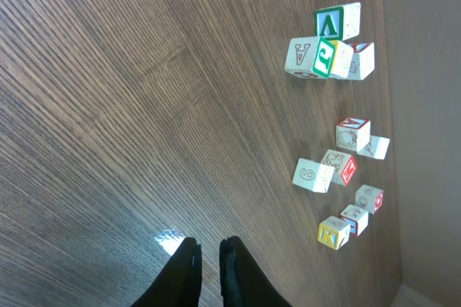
camera to the pale cube at 370,194 distance pls
Use mm. Number only. 423
The white cube at 312,175 — how wide is it in reality, in mm? Number only. 37
open gripper how much for the pale cube at 370,194, in mm? Number only. 40
